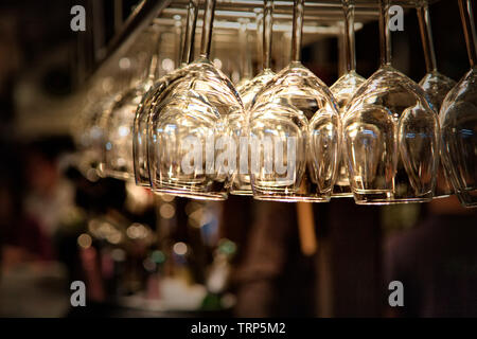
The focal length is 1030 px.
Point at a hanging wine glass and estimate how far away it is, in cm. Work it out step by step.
Location: (126, 118)
Endpoints: (109, 176), (153, 30)
Apparent size = sqrt((153 - 109)^2 + (176 - 30)^2) = 152 px
True size ≈ 17.0 cm
Distance from the camera = focal length * true size / apparent size = 1030 * 17.0 / 152 = 115.2 cm
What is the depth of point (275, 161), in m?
0.794
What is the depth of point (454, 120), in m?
0.799
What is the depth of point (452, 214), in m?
1.520
